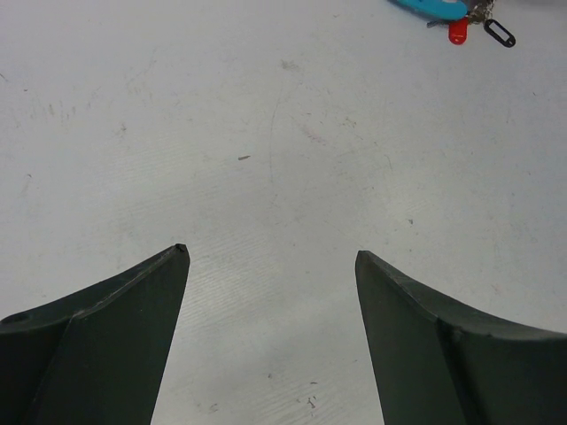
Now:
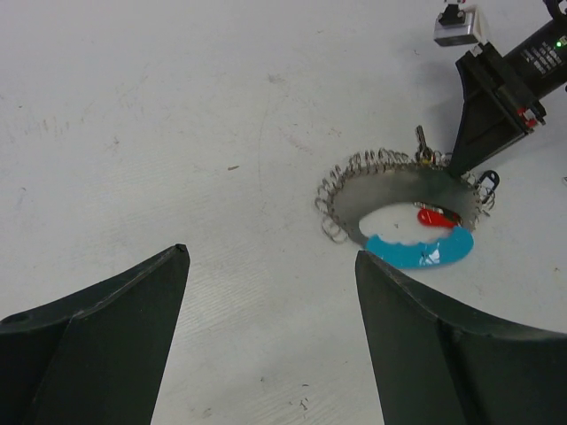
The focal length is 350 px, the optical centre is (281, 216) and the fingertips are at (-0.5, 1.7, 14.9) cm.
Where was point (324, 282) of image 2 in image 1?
[335, 277]
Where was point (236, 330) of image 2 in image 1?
[243, 325]
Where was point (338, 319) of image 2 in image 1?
[349, 315]
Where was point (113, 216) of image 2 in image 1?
[120, 205]
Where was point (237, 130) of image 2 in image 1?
[249, 119]
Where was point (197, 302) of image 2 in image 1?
[204, 295]
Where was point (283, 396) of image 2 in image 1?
[291, 393]
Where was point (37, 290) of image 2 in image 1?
[43, 280]
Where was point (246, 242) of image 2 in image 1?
[256, 235]
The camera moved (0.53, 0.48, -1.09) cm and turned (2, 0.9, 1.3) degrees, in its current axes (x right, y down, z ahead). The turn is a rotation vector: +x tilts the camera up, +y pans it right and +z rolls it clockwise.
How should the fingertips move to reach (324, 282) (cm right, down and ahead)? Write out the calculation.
Match in image 1: (335, 277)
Lens distortion: small
Corrected for the turn = (335, 277) rotated by (-2, -0.9, -1.3) degrees = (331, 288)
Shift in x = 331 - 324 = 7 px, too small to triangulate
Depth by eye ≈ 34.4 cm
Right of the camera = (x - centre x) · depth / focal length = (324 - 281) · 34.4 / 350 = 4.2 cm
Down from the camera = (y - centre y) · depth / focal length = (282 - 216) · 34.4 / 350 = 6.5 cm
Offset = (right, down, depth) - fingertips = (4.2, 6.5, 34.4) - (-0.5, 1.7, 14.9) = (4.7, 4.8, 19.5) cm
Between the fingers? no
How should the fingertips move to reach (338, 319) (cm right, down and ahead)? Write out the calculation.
Match in image 1: (349, 315)
Lens distortion: small
Corrected for the turn = (349, 315) rotated by (-2, -0.9, -1.3) degrees = (346, 326)
Shift in x = 346 - 338 = 8 px, too small to triangulate
Depth by eye ≈ 33.4 cm
Right of the camera = (x - centre x) · depth / focal length = (338 - 281) · 33.4 / 350 = 5.4 cm
Down from the camera = (y - centre y) · depth / focal length = (319 - 216) · 33.4 / 350 = 9.8 cm
Offset = (right, down, depth) - fingertips = (5.4, 9.8, 33.4) - (-0.5, 1.7, 14.9) = (5.9, 8.1, 18.5) cm
Between the fingers? no
